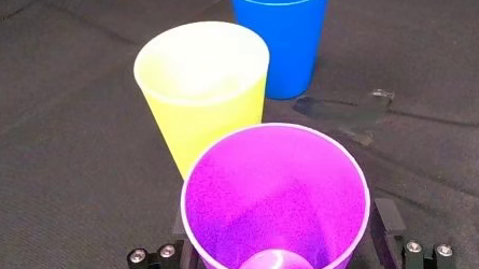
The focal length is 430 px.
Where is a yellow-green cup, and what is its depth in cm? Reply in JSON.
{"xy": [201, 71], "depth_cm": 22.8}
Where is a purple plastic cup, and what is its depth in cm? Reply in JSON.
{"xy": [275, 196], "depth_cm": 18.2}
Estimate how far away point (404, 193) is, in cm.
23.8
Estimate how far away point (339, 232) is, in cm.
17.2
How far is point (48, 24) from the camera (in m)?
0.386
